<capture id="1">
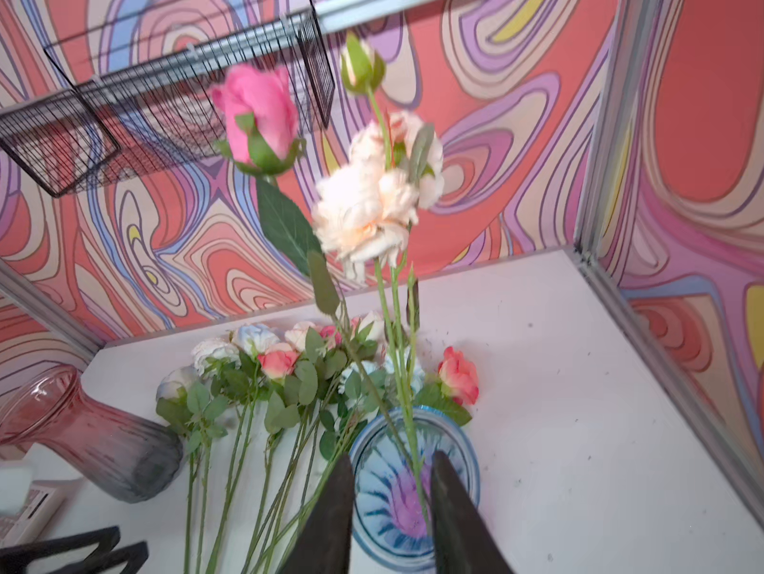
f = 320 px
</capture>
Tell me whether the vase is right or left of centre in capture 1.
left
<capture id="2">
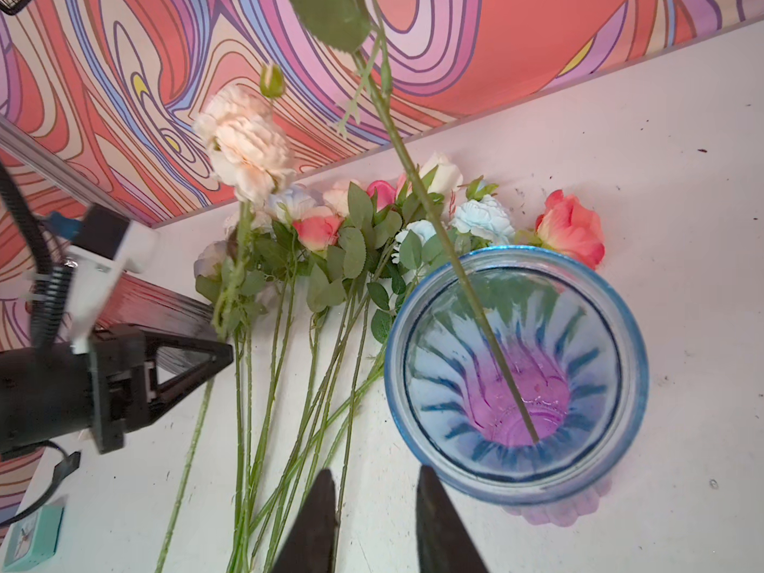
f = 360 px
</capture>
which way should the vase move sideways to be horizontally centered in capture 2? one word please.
left
